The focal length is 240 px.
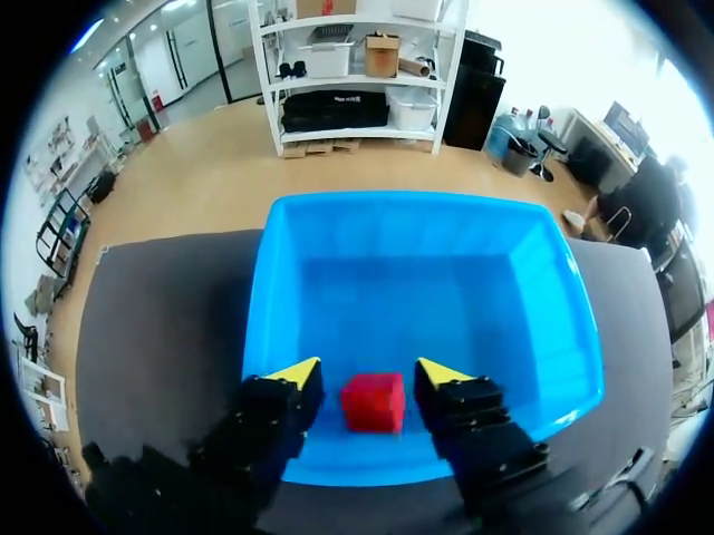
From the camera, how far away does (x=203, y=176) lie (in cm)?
134.4

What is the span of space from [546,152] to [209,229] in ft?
8.363

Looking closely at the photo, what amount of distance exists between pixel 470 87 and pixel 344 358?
5.714 ft

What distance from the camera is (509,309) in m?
0.186

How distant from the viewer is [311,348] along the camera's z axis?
16.6 centimetres

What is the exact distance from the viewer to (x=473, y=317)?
0.183 metres

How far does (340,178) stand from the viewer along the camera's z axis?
130.2 cm

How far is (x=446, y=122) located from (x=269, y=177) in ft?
4.214

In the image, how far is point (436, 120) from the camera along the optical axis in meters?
1.289

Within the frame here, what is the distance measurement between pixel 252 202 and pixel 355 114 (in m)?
0.853

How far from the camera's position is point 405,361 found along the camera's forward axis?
0.165 meters

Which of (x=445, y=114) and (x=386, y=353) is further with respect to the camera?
(x=445, y=114)

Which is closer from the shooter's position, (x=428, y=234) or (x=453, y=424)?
(x=453, y=424)

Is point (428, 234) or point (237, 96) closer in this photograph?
point (428, 234)

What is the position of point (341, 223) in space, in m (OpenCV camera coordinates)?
(-0.018, -0.035, 0.164)

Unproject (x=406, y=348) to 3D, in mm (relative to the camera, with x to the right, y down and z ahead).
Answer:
(29, 57, 170)

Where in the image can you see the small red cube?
(373, 404)

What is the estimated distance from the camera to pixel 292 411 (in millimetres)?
70
